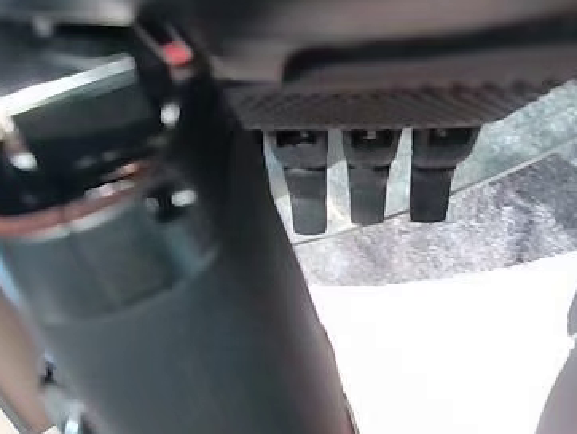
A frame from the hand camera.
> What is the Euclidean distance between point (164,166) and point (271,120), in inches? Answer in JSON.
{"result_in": 1}
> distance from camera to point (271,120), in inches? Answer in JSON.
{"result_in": 3}
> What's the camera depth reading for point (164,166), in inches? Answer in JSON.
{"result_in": 2}
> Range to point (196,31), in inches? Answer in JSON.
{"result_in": 2}
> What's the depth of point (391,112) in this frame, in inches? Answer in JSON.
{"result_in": 3}
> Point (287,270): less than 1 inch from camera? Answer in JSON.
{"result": false}
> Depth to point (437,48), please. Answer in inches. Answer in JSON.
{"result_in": 2}
